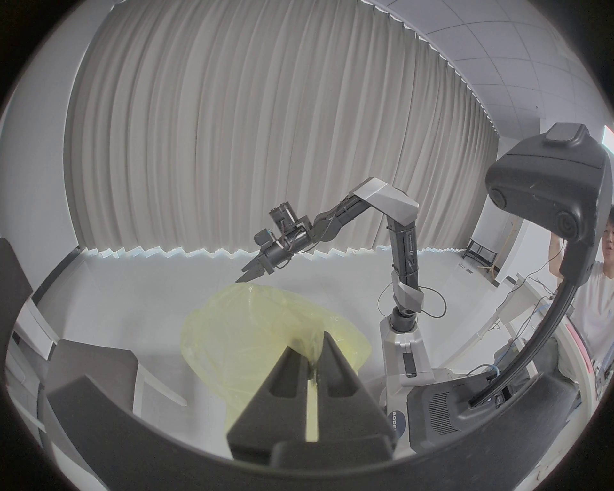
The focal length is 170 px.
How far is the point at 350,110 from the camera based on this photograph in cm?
108.6

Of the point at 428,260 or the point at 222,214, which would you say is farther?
the point at 428,260

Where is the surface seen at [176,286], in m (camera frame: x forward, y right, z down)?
(0.971, -0.940, 0.293)

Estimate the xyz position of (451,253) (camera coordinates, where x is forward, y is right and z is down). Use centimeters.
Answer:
(205.3, 220.3, 11.9)

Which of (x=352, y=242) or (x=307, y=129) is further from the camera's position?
(x=352, y=242)

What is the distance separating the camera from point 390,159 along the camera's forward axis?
4.404 feet

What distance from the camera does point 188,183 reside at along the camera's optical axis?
1.079 meters

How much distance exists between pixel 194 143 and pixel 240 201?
23.50 inches

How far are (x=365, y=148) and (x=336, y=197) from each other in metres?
0.513

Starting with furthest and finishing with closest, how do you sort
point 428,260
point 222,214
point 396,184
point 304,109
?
1. point 428,260
2. point 396,184
3. point 222,214
4. point 304,109

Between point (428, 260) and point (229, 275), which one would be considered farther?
point (428, 260)

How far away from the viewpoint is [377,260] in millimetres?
1791

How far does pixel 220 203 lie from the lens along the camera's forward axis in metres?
1.230

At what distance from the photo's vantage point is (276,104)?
97.3cm

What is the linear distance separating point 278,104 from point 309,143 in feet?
1.252

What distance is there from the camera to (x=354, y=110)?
1086mm

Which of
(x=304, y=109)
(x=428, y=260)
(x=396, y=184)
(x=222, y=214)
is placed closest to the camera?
(x=304, y=109)

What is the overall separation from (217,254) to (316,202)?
1.017 m

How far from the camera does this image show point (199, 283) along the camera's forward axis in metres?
1.060

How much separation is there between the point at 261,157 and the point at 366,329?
144.3cm

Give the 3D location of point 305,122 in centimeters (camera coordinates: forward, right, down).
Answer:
(108.5, -2.0, -94.3)

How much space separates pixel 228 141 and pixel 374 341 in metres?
1.696

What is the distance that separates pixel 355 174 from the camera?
1.378 m
